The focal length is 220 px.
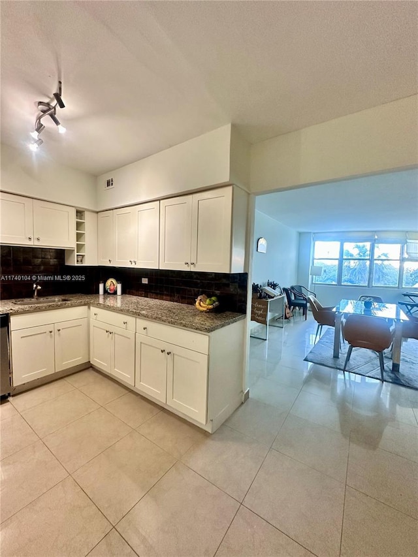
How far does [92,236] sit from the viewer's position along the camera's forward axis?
3.33 m

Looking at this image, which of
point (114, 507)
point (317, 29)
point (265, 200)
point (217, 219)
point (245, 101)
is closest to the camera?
point (317, 29)

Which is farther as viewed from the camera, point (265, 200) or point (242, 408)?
point (265, 200)

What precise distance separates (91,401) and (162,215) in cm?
218

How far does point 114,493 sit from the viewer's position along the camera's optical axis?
142 cm

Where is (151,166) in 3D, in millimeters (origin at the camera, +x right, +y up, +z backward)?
(-666, 1309, -2549)

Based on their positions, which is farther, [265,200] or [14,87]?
[265,200]

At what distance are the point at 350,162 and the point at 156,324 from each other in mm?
2184

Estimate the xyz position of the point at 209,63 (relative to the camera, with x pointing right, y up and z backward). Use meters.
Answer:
(0.01, 1.32, -1.34)

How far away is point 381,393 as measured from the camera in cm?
262

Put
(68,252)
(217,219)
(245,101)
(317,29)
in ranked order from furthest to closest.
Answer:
(68,252) → (217,219) → (245,101) → (317,29)

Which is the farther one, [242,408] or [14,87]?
[242,408]

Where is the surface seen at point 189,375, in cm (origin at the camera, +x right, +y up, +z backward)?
(-18, -87, -196)

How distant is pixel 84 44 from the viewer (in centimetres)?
125

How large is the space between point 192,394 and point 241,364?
0.66m

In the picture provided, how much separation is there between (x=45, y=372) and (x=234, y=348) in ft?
7.42

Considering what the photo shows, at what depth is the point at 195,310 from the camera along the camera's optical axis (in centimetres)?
245

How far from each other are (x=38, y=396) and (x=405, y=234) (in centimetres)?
957

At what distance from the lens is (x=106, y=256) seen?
10.7ft

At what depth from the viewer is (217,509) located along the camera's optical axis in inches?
52.6

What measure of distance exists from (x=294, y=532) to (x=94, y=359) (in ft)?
8.65

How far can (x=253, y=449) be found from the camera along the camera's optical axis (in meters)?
1.78

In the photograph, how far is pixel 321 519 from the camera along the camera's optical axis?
1.30 metres
